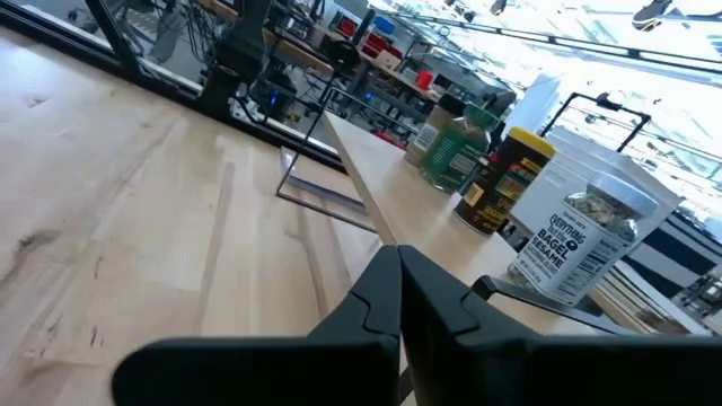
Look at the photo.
Imagine wiping the image blank with a sideways stroke beginning at the left border. Does the yellow lid at (520, 133) vanish ahead of the centre point? Return JSON. Answer: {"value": "no"}
Which would a lidar pulse from the camera bounce back from sooner: the white lid at (633, 197) or the green jar? Return JSON. Answer: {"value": "the white lid"}
If the white lid at (633, 197) and the yellow lid at (520, 133) were packed in a box in reverse order from how the photo shows them, which side would the yellow lid at (520, 133) be on, right or left? Return JSON. Answer: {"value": "right"}
Suppose the lens is sharp at the distance of the green jar. Is the white lid at (633, 197) blurry from being in front of the focus or behind the focus? Return JSON. Answer: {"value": "in front of the focus"}
If the robot was trying to centre the white lid at (633, 197), did its aim overshoot to the right? Return JSON. Answer: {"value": "no"}
If paint floods the photo upward from the bottom, does the white lid at (633, 197) stay clear of it longer than the yellow lid at (520, 133)? Return JSON. Answer: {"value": "no"}
